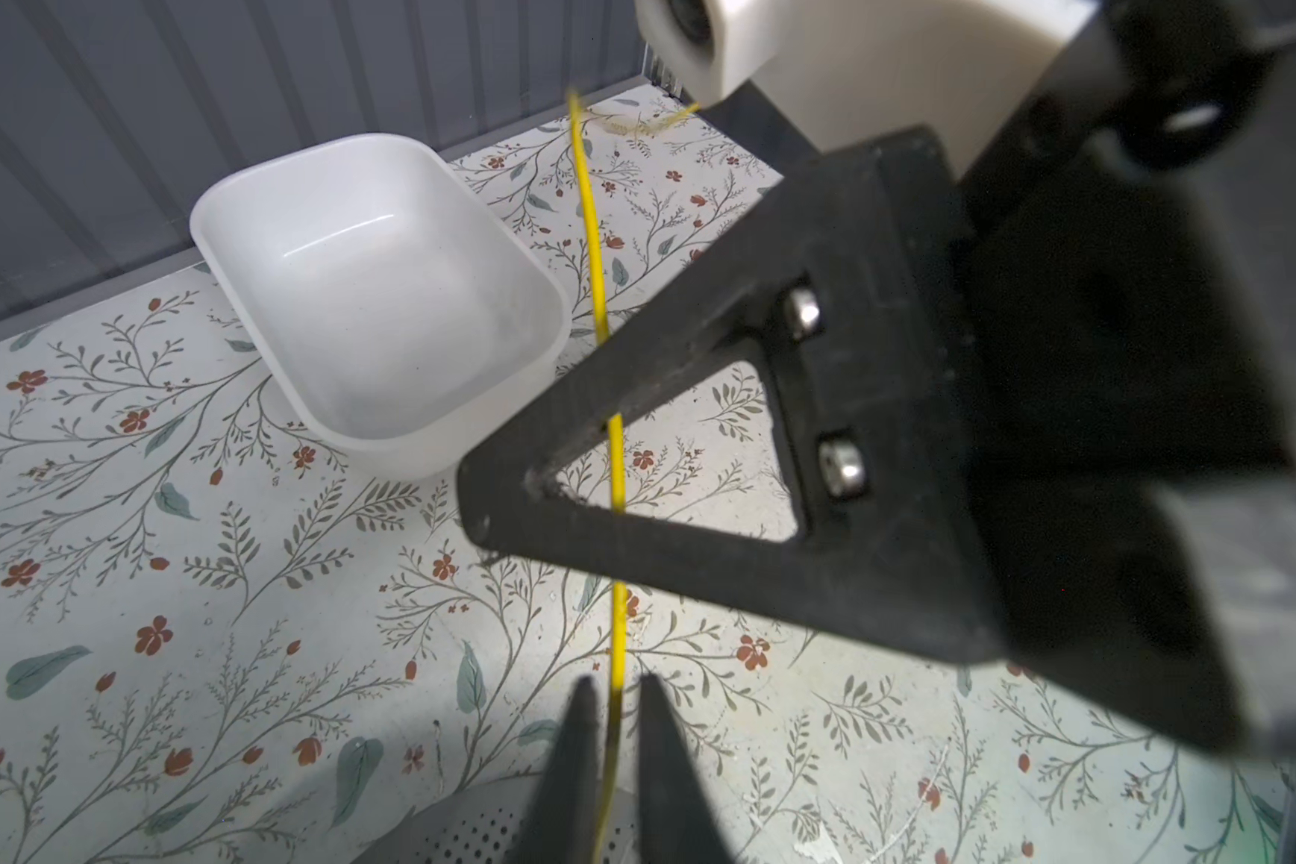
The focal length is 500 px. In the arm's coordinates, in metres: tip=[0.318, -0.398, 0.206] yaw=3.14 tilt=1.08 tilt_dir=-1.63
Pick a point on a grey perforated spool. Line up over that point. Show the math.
Grey perforated spool: at (467, 828)
Going straight down, the gripper lands at: (570, 760)
Offset right in the picture ≈ -0.039 m
Offset up in the picture ≈ -0.022 m
Picture right, in the arm's axes = (cos(yaw), sin(yaw)) = (cos(3.14), sin(3.14)) = (-1.000, 0.002)
Picture up, in the arm's axes = (-sin(yaw), cos(yaw)) = (-0.002, -1.000)
Move = offset right × picture right + offset up × picture up = -0.039 × (-1.000, 0.002) + (-0.022) × (-0.002, -1.000) = (0.039, 0.022) m
New position = tip + move = (0.318, -0.398) + (0.039, 0.022) = (0.357, -0.376) m
Length of the move = √(0.039² + 0.022²) = 0.045 m
Lined up already (within 0.02 m)? 0.045 ≥ 0.02, so no
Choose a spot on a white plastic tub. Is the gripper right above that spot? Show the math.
White plastic tub: at (402, 312)
Going straight down, the gripper lands at: (570, 760)
Offset right in the picture ≈ -0.137 m
Offset up in the picture ≈ 0.264 m
Picture right, in the arm's axes = (cos(yaw), sin(yaw)) = (cos(3.14), sin(3.14)) = (-1.000, 0.002)
Picture up, in the arm's axes = (-sin(yaw), cos(yaw)) = (-0.002, -1.000)
Move = offset right × picture right + offset up × picture up = -0.137 × (-1.000, 0.002) + 0.264 × (-0.002, -1.000) = (0.136, -0.264) m
New position = tip + move = (0.318, -0.398) + (0.136, -0.264) = (0.454, -0.662) m
Length of the move = √(0.136² + (-0.264)²) = 0.297 m
Lined up (within 0.02 m)? 0.297 ≥ 0.02, so no
